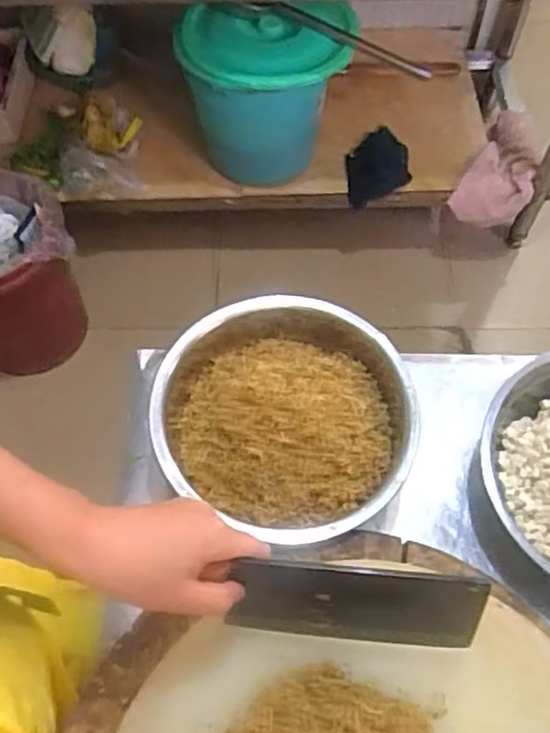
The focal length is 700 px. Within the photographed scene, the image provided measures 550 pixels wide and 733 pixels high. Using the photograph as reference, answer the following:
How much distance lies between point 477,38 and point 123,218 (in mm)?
1087

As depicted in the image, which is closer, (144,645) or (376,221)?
(144,645)

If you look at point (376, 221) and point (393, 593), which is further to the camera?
point (376, 221)

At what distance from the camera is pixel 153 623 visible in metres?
0.54

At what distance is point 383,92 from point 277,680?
1.68 m

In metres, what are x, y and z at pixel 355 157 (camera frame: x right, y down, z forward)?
(0.200, -0.516, 1.724)

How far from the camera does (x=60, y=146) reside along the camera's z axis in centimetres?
164.8

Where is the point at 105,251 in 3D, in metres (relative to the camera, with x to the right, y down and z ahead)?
(-0.468, -0.318, 1.936)

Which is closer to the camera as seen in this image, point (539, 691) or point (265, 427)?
point (539, 691)

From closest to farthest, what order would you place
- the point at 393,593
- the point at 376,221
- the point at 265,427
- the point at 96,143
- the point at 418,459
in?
the point at 393,593, the point at 265,427, the point at 418,459, the point at 96,143, the point at 376,221

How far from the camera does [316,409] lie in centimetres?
60.3

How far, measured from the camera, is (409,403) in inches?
24.27

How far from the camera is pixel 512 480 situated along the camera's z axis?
2.152 ft

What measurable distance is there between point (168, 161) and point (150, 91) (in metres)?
0.24

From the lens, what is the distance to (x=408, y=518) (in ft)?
2.20

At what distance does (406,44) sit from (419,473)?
1.73 metres

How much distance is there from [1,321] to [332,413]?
3.753 ft

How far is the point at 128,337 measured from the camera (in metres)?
1.78

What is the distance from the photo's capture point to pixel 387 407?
0.66 meters

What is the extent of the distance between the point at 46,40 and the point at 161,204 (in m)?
0.51

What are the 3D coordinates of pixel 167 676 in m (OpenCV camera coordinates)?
(-0.078, 0.226, 0.504)

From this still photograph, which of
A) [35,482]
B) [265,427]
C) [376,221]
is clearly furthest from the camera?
[376,221]

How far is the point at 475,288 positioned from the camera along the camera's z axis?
1858 millimetres
